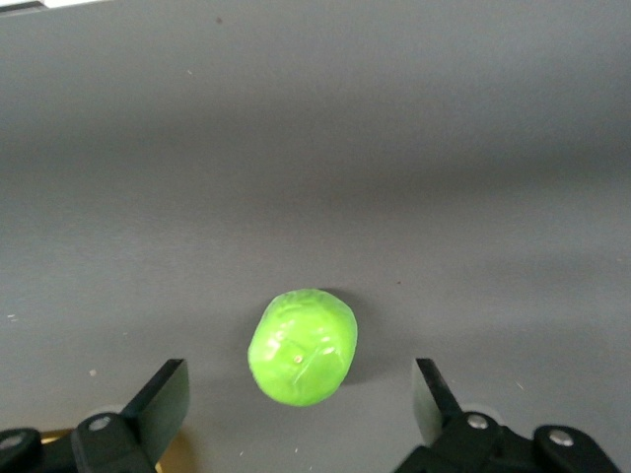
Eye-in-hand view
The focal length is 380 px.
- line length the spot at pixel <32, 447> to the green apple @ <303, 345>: 5.4 inches
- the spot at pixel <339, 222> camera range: 11.4 inches
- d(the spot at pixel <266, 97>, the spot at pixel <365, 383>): 9.1 inches
